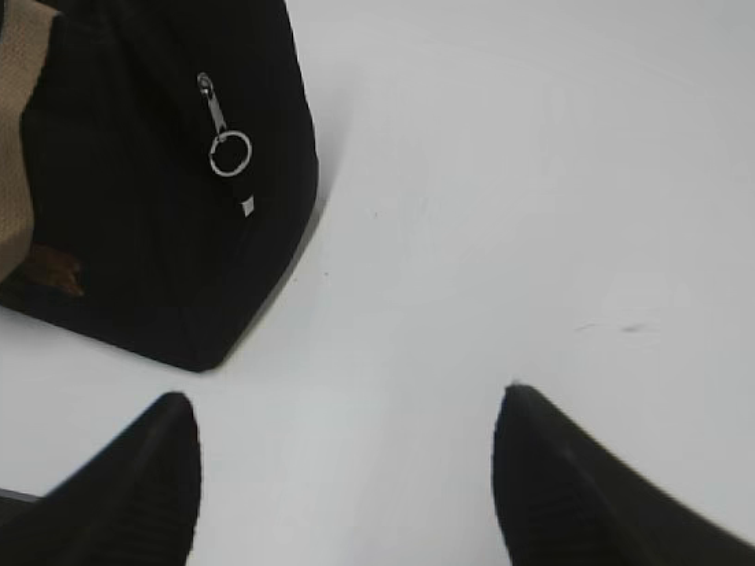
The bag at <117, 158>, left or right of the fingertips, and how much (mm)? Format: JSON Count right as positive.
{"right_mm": -105}
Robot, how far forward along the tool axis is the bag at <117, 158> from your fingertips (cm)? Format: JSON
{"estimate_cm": 22.1}
